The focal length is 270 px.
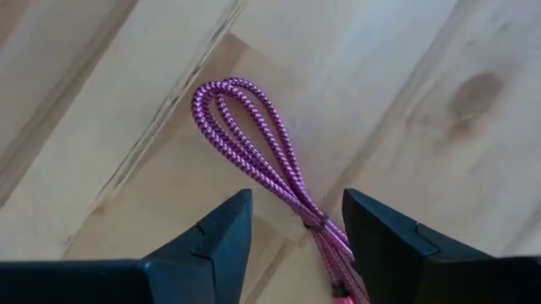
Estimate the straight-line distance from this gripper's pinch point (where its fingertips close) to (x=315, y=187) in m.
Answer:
0.027

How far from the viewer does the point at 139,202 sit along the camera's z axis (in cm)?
14.1

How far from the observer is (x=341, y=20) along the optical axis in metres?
0.134

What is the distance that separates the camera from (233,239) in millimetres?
74

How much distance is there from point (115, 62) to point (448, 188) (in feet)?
0.588

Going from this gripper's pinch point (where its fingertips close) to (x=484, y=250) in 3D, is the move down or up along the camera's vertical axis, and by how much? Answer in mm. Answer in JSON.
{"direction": "down", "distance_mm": 29}

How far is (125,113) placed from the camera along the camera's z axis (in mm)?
140

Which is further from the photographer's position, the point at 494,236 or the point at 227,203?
the point at 494,236

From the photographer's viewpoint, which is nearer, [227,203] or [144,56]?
[227,203]

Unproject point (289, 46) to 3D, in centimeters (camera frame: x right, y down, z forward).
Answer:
(0.6, -5.3, 13.5)

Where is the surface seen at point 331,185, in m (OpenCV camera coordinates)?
(0.027, 0.016, 0.135)

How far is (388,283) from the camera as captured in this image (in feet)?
0.234

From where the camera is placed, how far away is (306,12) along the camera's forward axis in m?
0.134

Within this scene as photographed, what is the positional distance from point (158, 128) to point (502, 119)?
17.0cm

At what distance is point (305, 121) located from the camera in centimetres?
13.5

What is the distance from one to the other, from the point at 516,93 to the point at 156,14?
0.597 ft

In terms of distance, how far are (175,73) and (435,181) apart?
14.0cm

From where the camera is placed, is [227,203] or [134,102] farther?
[134,102]

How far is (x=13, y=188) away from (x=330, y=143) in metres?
0.170

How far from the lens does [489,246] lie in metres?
0.131

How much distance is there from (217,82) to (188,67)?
0.86 inches

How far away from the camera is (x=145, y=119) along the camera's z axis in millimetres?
139

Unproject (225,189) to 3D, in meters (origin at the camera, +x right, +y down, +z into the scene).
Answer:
(-0.026, 0.018, 0.138)

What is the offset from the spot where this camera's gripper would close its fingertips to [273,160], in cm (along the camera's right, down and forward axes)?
(-1.2, -1.5, 2.4)

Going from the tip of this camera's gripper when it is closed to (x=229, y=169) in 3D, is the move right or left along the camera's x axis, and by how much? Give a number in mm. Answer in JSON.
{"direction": "left", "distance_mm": 34}
